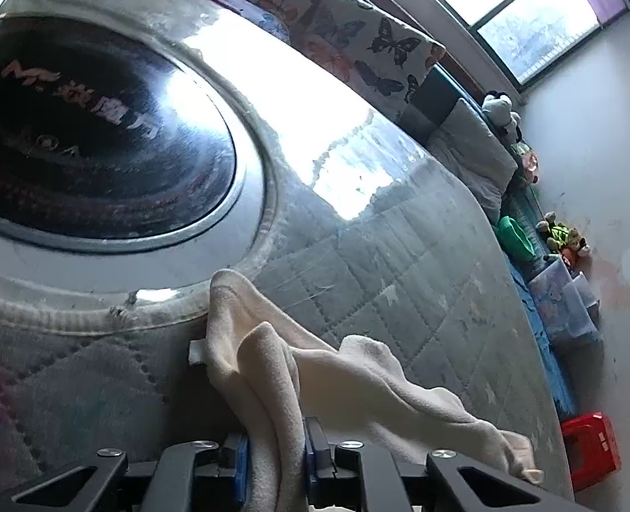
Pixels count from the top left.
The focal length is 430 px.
Prompt: Judging from the image, how far is point [555, 338] from the quilted grey table cover @ [417, 287], in meters? Round it. Just the number.
Response: 1.82

Prompt: At what distance from the camera does the round black induction cooktop @ [63, 132] appear, in meters? Round it. Just the number.
Response: 0.19

